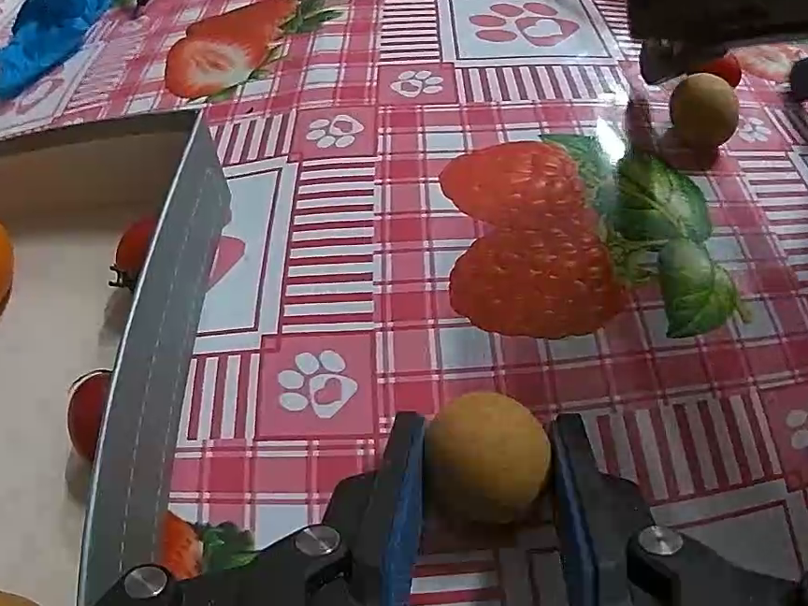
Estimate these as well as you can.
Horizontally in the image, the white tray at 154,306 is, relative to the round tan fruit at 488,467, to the left.
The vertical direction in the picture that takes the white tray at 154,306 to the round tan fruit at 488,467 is down.
